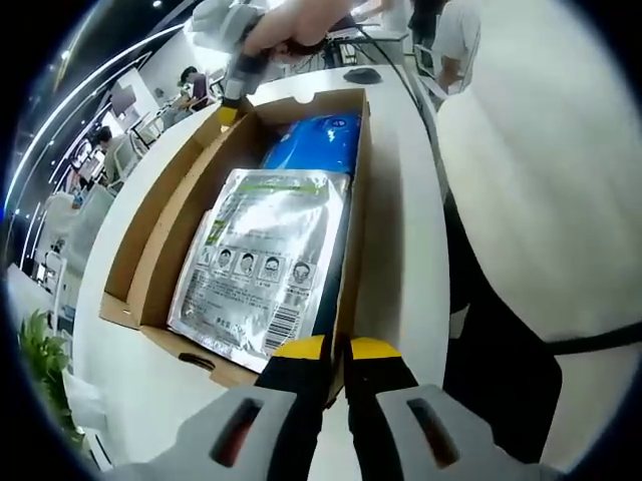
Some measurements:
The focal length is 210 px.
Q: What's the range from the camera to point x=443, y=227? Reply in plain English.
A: Its depth is about 19.8 cm.
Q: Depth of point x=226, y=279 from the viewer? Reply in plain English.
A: Around 14.3 cm.
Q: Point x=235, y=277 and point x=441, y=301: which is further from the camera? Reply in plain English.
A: That would be point x=441, y=301.
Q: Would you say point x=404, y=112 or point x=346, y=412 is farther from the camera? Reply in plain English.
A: It's point x=404, y=112.
